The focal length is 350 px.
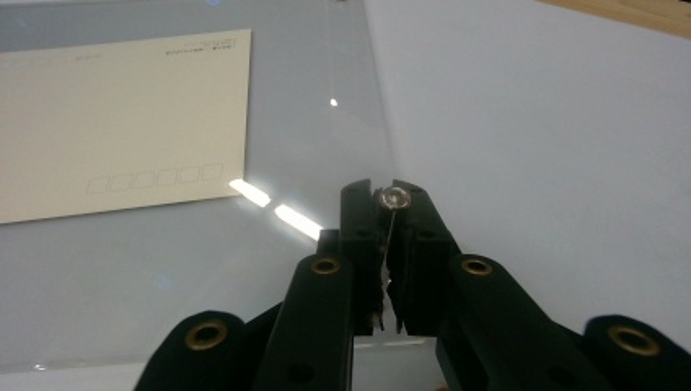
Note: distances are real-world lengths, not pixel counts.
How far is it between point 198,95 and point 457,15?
0.175 meters

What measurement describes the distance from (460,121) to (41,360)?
7.66 inches

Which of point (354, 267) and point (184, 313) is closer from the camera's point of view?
point (354, 267)

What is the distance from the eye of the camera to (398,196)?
9.4cm

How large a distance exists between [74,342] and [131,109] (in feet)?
0.394

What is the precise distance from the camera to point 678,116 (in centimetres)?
17.7

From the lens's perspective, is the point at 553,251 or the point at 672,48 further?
the point at 672,48

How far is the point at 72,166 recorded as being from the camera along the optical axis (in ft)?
0.544

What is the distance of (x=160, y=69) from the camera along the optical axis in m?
0.209

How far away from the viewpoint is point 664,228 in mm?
141

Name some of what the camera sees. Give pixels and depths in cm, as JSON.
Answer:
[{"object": "panel", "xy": [312, 98], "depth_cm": 19.0}, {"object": "small silver screw", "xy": [395, 196], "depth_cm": 9.4}, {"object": "card", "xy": [123, 123], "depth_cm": 18.2}]

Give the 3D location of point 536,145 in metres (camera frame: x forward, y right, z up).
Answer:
(0.168, 0.092, 0.024)

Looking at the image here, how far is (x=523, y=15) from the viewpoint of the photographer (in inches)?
9.21

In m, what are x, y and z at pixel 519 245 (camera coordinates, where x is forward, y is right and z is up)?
(0.138, 0.069, -0.019)

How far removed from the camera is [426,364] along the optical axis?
0.376ft

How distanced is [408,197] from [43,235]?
152mm

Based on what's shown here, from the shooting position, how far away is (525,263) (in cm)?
13.4

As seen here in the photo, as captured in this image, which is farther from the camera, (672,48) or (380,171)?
(672,48)
